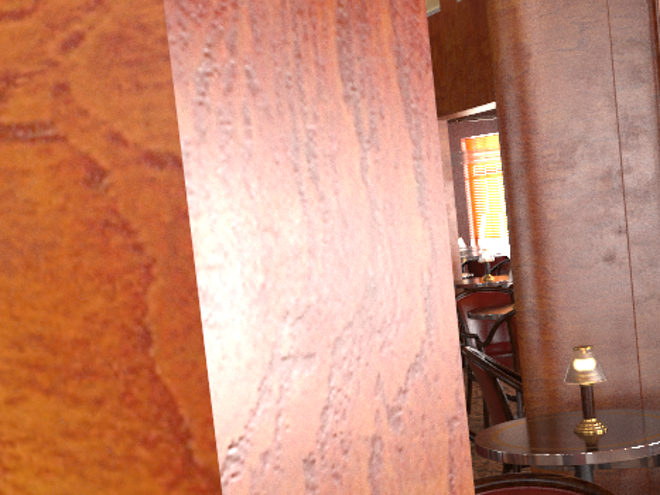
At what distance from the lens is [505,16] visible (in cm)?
438

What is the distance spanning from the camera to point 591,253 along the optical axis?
431 cm

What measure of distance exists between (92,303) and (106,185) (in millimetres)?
79

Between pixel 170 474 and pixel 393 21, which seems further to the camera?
pixel 393 21

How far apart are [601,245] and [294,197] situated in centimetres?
357

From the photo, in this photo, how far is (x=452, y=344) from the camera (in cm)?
105

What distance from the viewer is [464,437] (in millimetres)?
1056

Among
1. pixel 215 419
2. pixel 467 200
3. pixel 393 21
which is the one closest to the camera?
pixel 215 419

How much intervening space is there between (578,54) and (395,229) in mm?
3459

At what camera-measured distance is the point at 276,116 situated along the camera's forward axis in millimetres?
858

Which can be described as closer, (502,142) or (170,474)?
(170,474)

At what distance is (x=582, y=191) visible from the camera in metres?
4.31

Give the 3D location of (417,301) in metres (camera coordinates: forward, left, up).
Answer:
(1.00, -0.07, -0.04)

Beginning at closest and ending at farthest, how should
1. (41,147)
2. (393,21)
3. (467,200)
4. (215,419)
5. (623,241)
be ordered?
(215,419)
(41,147)
(393,21)
(623,241)
(467,200)

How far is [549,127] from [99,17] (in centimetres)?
365

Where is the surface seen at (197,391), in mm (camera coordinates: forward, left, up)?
(781, 83, -90)

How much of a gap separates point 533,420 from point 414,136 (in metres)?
3.06

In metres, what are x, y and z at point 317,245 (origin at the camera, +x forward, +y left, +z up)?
(0.89, 0.01, 0.00)

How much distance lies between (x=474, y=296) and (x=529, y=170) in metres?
3.96

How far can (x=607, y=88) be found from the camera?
14.0ft

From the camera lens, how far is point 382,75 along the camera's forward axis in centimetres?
98

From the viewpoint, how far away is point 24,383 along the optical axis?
0.87 metres
